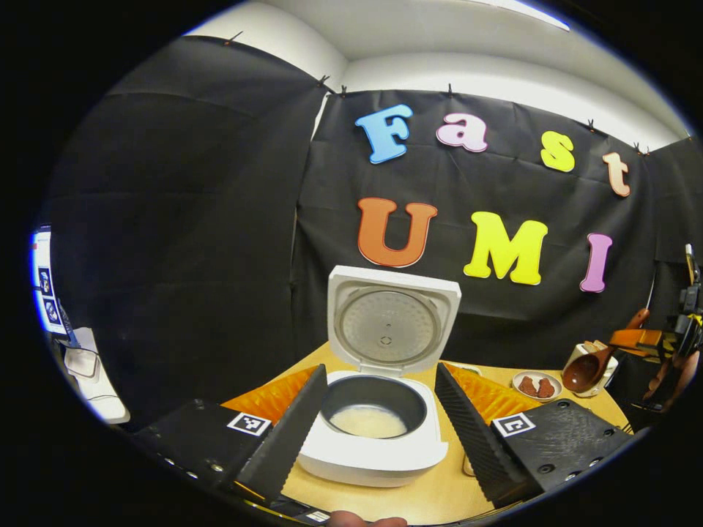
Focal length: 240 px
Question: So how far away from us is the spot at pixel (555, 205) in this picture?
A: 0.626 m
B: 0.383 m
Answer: A

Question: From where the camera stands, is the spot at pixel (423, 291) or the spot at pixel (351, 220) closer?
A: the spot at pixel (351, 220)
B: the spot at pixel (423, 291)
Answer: B

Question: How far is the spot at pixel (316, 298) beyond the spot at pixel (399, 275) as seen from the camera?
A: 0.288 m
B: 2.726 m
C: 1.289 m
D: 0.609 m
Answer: D

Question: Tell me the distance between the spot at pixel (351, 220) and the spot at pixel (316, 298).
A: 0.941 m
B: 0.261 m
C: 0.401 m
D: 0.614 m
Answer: C

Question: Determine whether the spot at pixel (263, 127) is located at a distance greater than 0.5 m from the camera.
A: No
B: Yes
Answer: B

